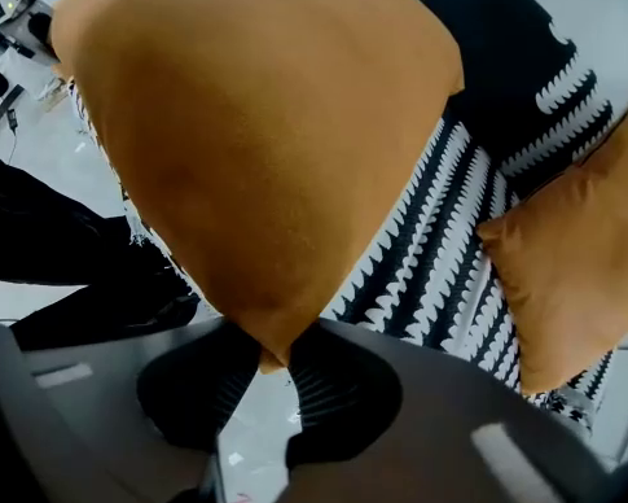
As far as I can tell, the point at [346, 306] is twenty-one centimetres from the camera.
From the lens, the point at [345, 313] is about twenty centimetres away.
As the crow flies, the point at [377, 254] to the point at [346, 306] is seven centimetres.
The picture puts the point at [372, 292] at a depth of twenty-one centimetres.
